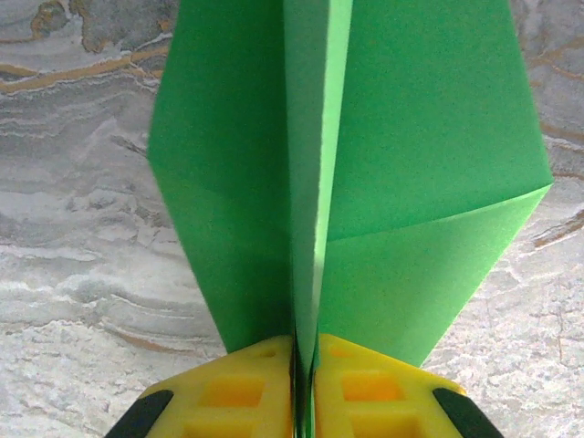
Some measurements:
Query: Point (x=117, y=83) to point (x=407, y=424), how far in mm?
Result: about 101 millimeters
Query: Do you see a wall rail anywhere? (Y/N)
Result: N
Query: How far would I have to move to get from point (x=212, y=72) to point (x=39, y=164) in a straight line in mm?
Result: about 54 millimeters
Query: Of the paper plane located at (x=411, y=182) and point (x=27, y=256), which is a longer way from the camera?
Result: point (x=27, y=256)
